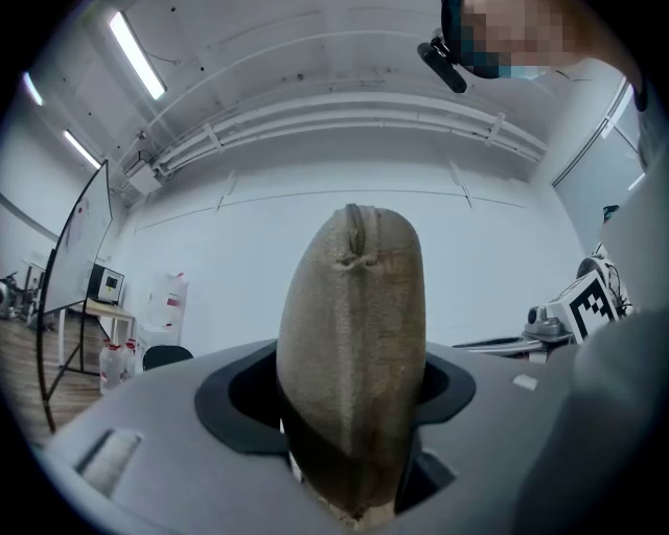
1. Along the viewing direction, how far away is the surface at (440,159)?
1.32 m.
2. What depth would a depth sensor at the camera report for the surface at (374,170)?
1.31 m.
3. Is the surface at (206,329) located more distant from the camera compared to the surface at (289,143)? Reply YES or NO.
NO.
